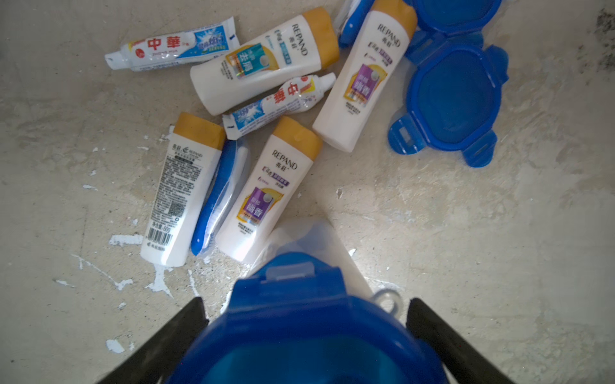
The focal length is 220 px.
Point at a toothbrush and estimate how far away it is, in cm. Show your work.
Pixel: (216, 196)
Edge pixels: (203, 252), (242, 140)
Span in the image = √((242 − 203)² + (252 − 140)²) = 119 px
Real span ≈ 9.9 cm
Distance = focal length × real span / span in the image = 220 × 9.9 / 119 = 18.3 cm
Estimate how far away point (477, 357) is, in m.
0.06
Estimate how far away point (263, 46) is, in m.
0.17
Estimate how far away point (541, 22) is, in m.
0.20
